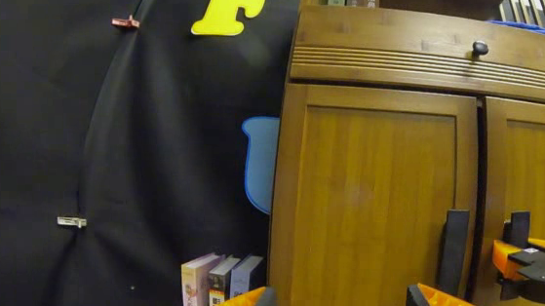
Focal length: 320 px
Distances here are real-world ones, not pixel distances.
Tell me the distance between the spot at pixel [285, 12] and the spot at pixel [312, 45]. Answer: Just about 62.7 centimetres.
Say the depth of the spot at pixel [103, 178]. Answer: Looks like 86.8 centimetres.
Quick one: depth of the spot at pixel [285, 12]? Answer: I'd say 95.3 centimetres.
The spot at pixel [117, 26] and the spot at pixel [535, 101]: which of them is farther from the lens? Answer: The spot at pixel [117, 26] is the farther one.
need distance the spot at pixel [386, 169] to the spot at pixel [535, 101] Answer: Somewhere around 27.2 centimetres.
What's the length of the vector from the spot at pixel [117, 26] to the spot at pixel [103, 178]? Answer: My estimate is 56.4 centimetres.
